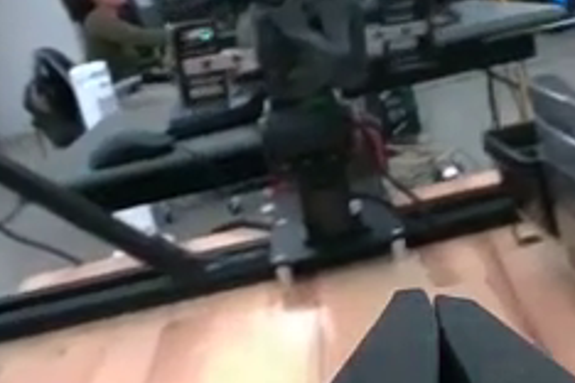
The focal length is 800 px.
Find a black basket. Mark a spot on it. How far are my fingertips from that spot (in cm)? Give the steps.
Where the fingertips would meet: at (439, 320), depth ≈ 10.9 cm
Black basket: at (527, 170), depth ≈ 56.2 cm
Forward = object depth - fingertip depth = 56.2 - 10.9 = 45.3 cm
Right of the fingertips ≈ 10.6 cm
Down from the fingertips ≈ -2.8 cm
Total distance = √(forward² + right² + down²) = √(45.3² + 10.6² + (-2.8)²) = 46.6 cm
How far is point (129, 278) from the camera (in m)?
0.765
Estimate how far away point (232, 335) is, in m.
0.641
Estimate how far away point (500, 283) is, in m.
0.633
